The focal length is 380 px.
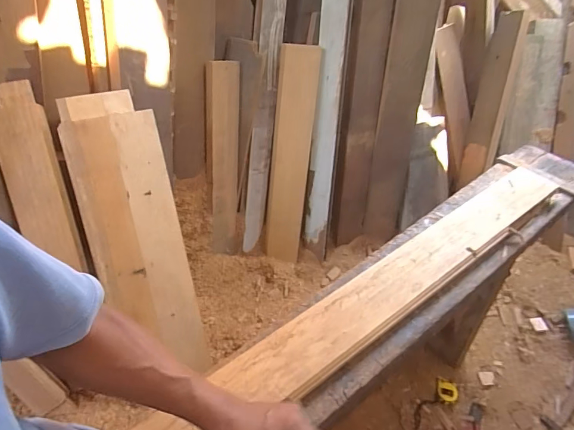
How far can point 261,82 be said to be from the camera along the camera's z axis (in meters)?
1.09

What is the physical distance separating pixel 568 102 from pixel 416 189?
648 mm

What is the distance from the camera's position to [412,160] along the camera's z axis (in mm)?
1400

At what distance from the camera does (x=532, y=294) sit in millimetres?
1456

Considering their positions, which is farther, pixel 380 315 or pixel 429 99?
pixel 429 99

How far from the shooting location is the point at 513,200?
37.55 inches

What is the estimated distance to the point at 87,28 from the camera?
2.528 ft

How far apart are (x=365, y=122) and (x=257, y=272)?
0.61 m

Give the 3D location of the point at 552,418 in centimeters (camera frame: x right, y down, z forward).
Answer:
(75.6, 58.2, 122.7)

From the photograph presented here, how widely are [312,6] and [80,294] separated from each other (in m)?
1.02

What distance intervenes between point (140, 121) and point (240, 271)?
61.8cm

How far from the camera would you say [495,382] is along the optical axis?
128.6cm

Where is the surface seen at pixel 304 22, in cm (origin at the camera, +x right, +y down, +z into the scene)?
(4.8, -56.7, 109.5)

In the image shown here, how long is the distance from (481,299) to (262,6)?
0.99m

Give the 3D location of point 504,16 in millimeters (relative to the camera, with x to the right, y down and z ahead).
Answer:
(748, -696, 1371)

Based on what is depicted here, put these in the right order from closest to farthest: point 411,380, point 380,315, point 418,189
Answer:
point 380,315 → point 411,380 → point 418,189

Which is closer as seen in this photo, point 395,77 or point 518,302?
point 395,77

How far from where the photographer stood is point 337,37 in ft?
3.58

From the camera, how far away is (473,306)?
110.4 cm

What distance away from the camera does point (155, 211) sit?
84.3cm

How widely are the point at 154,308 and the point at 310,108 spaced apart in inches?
28.06

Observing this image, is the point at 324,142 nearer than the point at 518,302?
Yes

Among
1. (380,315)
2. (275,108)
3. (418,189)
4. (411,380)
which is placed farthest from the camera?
(418,189)
